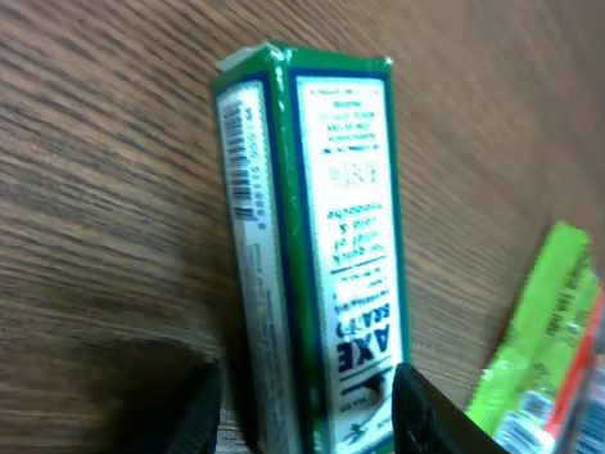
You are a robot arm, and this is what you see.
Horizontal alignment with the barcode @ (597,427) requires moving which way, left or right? Right.
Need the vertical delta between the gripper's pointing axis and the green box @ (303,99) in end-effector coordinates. 60 mm up.
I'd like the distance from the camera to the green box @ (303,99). Around 79 mm.
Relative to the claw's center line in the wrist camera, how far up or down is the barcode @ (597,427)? 74 mm down.
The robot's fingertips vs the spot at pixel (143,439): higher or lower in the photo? Higher.
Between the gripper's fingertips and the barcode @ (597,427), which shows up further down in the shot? The barcode @ (597,427).
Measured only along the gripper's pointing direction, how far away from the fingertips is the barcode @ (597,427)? Around 50 mm.
